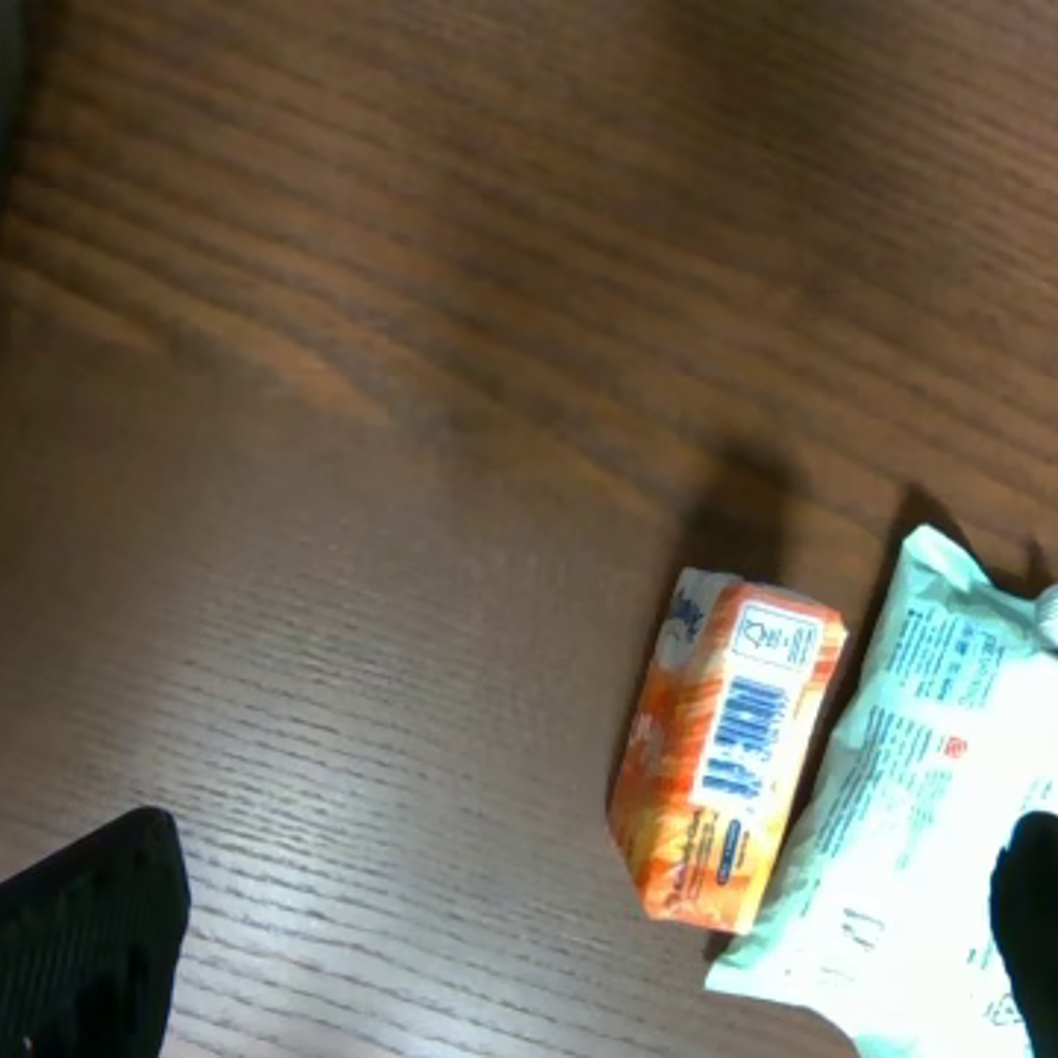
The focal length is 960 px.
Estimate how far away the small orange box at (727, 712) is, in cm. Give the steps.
Actual span ≈ 7.4 cm
Edges: (663, 917), (766, 589)
Span in pixels = √((766 − 663)² + (917 − 589)²) = 344 px
Distance = focal length × actual span ÷ span in pixels = 960 × 7.4 ÷ 344 = 20.7 cm
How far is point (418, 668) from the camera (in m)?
0.249
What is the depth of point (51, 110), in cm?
23.6
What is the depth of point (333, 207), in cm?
24.4
